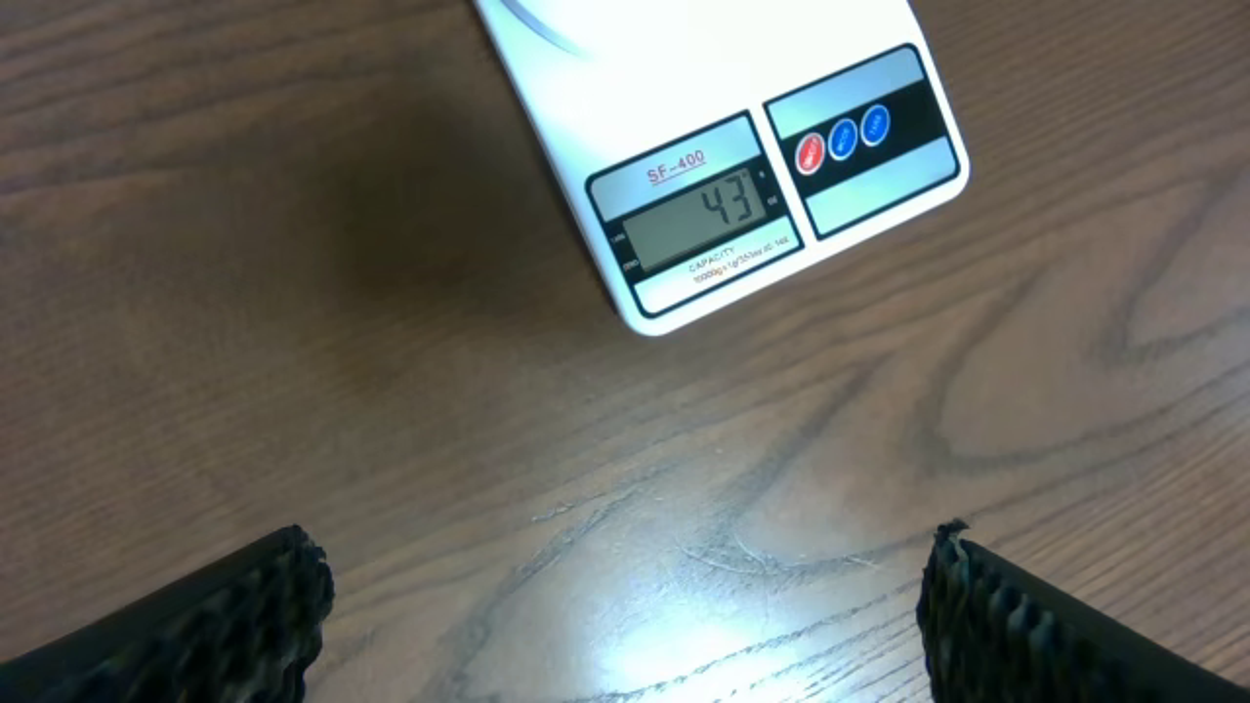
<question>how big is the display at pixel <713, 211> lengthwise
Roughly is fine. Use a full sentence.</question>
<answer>Lengthwise, the display at pixel <713, 211> comes in at around 0.05m.</answer>
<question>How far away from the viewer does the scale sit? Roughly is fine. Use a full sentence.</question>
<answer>The scale has a depth from the camera of 0.23m.</answer>
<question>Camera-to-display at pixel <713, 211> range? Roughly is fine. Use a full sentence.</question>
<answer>From where the picture was taken, the display at pixel <713, 211> is about 0.23m away.</answer>
